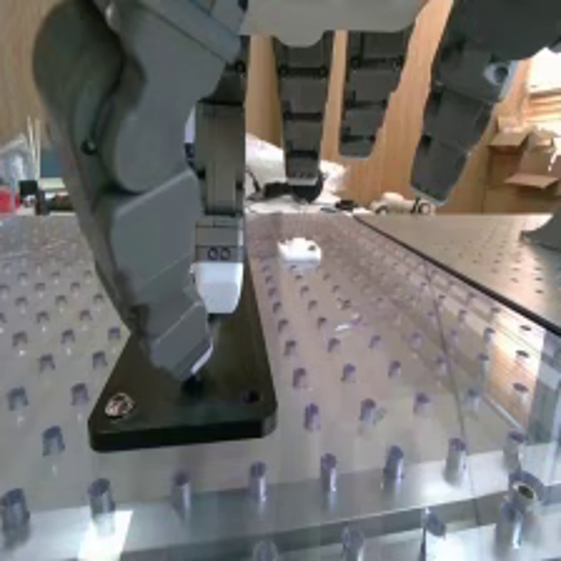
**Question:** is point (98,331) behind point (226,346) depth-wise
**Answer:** yes

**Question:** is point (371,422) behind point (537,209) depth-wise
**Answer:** no

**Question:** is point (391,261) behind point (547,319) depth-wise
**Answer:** yes

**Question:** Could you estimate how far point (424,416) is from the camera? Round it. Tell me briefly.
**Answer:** From the lens, point (424,416) is about 5 inches away.

